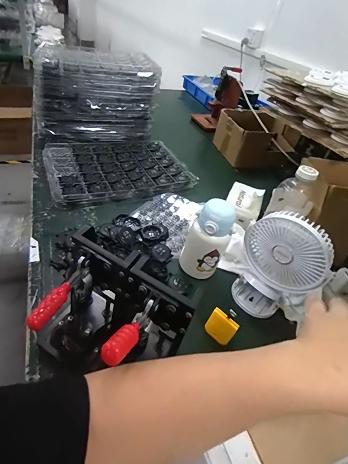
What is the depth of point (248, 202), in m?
0.783
